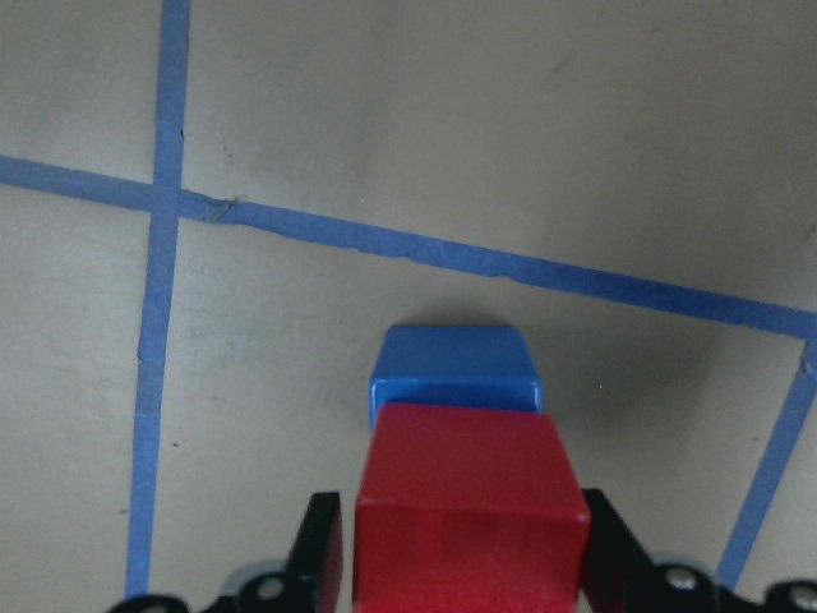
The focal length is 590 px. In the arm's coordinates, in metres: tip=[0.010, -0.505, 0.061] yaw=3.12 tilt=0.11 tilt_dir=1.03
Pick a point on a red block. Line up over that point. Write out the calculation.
Red block: pixel (466, 499)
Spot straight below the gripper: (454, 520)
Gap right in the image ≈ 0.002 m
Gap up in the image ≈ 0.020 m
Image right, in the arm's axes = (cos(yaw), sin(yaw)) = (cos(3.12), sin(3.12)) = (-1.000, 0.022)
Image up, in the arm's axes = (-sin(yaw), cos(yaw)) = (-0.022, -1.000)
Move = gap right × image right + gap up × image up = 0.002 × (-1.000, 0.022) + 0.020 × (-0.022, -1.000) = (-0.002, -0.020) m
Target = tip + move = (0.010, -0.505) + (-0.002, -0.020) = (0.008, -0.525) m
Distance to move = √((-0.002)² + (-0.020)²) = 0.02010 m
Lined up before moving (within 0.02 m)? 0.02010 ≥ 0.02, so no
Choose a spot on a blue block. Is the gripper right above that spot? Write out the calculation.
Blue block: pixel (453, 369)
Spot straight below the gripper: (454, 520)
Gap right in the image ≈ 0.000 m
Gap up in the image ≈ 0.035 m
Image right, in the arm's axes = (cos(yaw), sin(yaw)) = (cos(3.12), sin(3.12)) = (-1.000, 0.022)
Image up, in the arm's axes = (-sin(yaw), cos(yaw)) = (-0.022, -1.000)
Move = gap right × image right + gap up × image up = 0.000 × (-1.000, 0.022) + 0.035 × (-0.022, -1.000) = (-0.001, -0.035) m
Target = tip + move = (0.010, -0.505) + (-0.001, -0.035) = (0.009, -0.540) m
Distance to move = √((-0.001)² + (-0.035)²) = 0.035 m
Lined up (within 0.02 m)? 0.035 ≥ 0.02, so no
